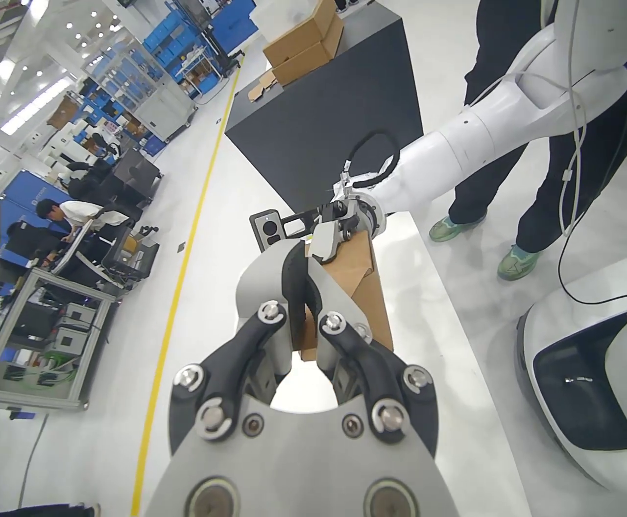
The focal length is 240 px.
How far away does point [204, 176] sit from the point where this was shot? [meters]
3.101 meters
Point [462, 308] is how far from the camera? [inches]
40.9 inches
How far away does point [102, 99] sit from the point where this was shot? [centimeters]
438.2 centimeters
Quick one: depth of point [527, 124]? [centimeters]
27.1 centimeters
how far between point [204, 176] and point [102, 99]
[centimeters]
374.6 centimeters
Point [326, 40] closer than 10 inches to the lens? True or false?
false
